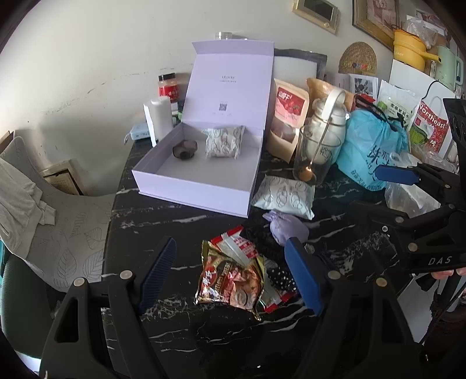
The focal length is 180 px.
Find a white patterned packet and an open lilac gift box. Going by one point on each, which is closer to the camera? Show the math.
White patterned packet: at (222, 141), depth ≈ 39.2 cm
Open lilac gift box: at (162, 178), depth ≈ 29.1 cm
Comparison: 29.1 < 39.2
Closer: open lilac gift box
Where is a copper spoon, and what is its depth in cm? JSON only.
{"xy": [305, 173], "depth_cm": 34.2}
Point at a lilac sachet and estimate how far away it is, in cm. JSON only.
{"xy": [287, 227], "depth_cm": 24.8}
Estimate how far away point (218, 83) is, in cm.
42.4
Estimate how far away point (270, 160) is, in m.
0.43
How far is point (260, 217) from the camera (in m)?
0.31
